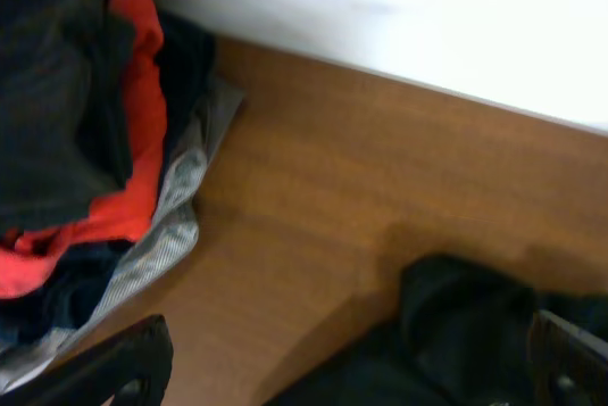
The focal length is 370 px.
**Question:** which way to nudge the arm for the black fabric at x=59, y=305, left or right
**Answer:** Pretty sure it's left.

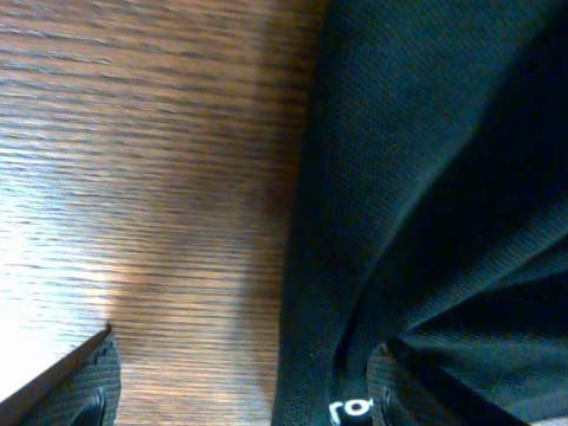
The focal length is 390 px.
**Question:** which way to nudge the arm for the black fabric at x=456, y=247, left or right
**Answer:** Pretty sure it's right.

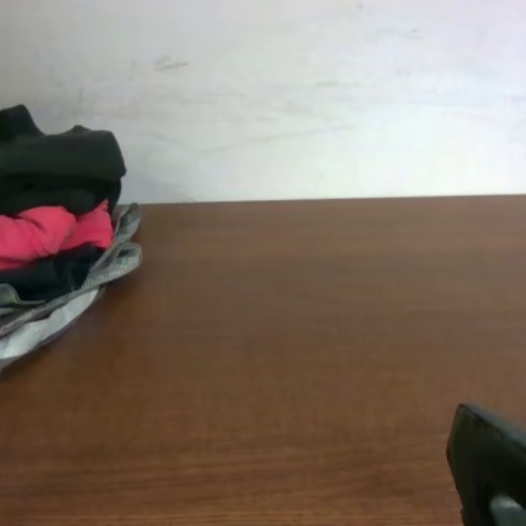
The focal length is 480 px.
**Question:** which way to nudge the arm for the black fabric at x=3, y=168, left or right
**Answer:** Pretty sure it's left.

